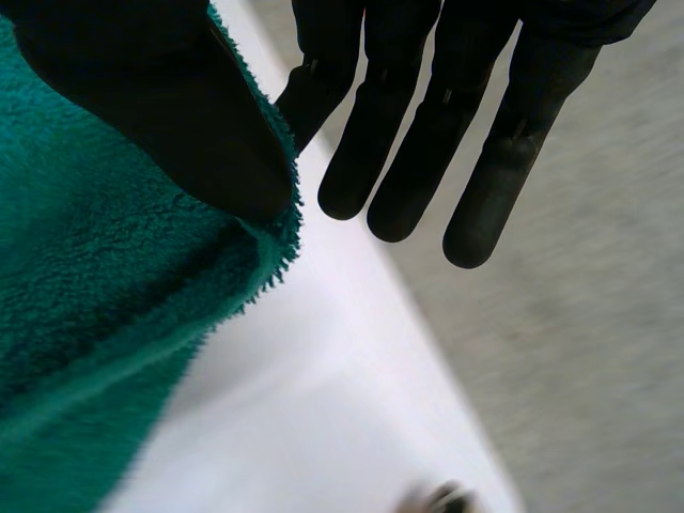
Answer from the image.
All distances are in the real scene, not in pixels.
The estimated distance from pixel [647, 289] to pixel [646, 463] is 0.214 meters.
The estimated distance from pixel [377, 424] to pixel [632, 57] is 0.479 meters.
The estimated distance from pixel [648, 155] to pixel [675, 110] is 0.050 meters.
